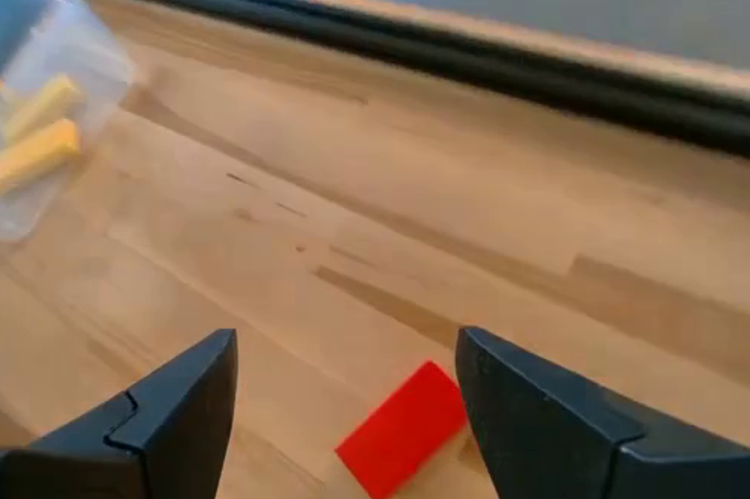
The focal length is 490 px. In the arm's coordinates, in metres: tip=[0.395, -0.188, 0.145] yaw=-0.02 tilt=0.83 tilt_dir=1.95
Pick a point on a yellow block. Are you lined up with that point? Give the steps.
Yellow block: pixel (46, 150)
Spot straight below the gripper: (438, 402)
Error right in the image ≈ -0.282 m
Error up in the image ≈ 0.201 m
Image right, in the arm's axes = (cos(yaw), sin(yaw)) = (cos(-0.02), sin(-0.02)) = (1.000, -0.020)
Image up, in the arm's axes = (-sin(yaw), cos(yaw)) = (0.020, 1.000)
Move = error right × image right + error up × image up = -0.282 × (1.000, -0.020) + 0.201 × (0.020, 1.000) = (-0.278, 0.207) m
Goal = tip + move = (0.395, -0.188) + (-0.278, 0.207) = (0.117, 0.019) m
Length of the move = √((-0.278)² + 0.207²) = 0.347 m
Lined up (within 0.02 m)? 0.347 ≥ 0.02, so no
